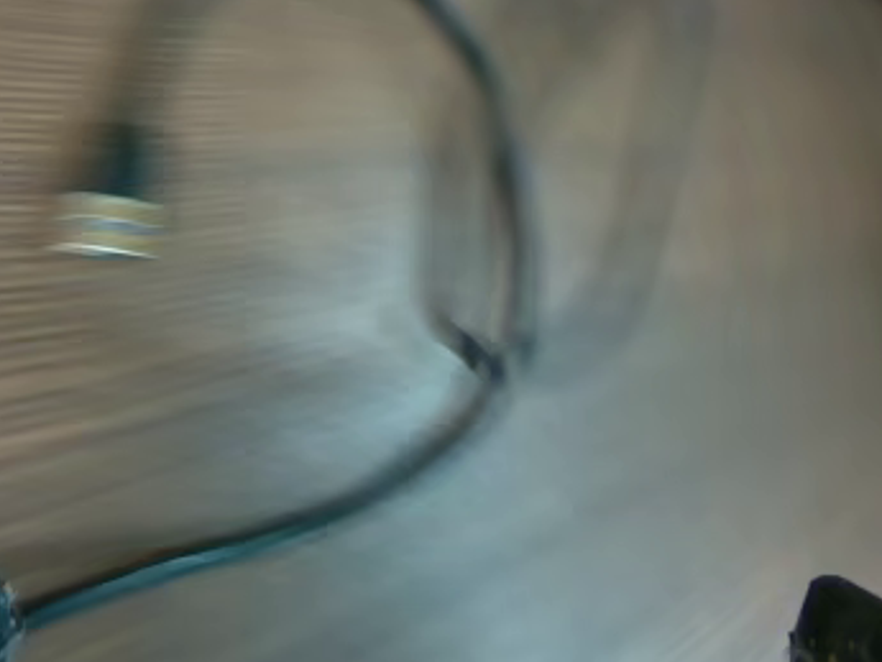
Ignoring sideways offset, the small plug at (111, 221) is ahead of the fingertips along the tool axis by 0.106 metres.
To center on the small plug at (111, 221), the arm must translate left.
